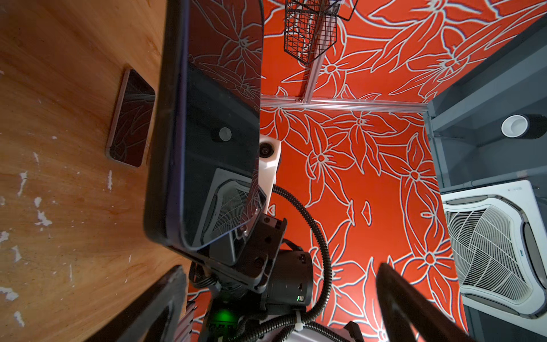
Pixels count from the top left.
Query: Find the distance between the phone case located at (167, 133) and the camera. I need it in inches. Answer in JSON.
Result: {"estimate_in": 2.8}
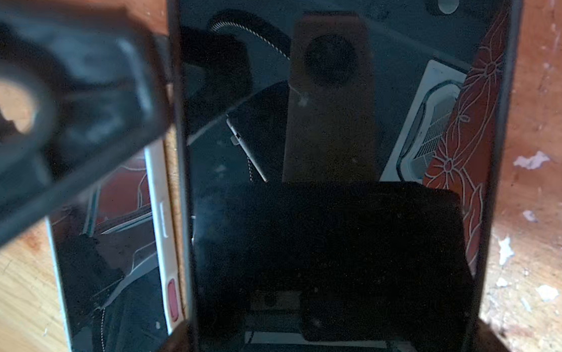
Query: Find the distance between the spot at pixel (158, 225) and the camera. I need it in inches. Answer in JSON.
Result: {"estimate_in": 7.1}
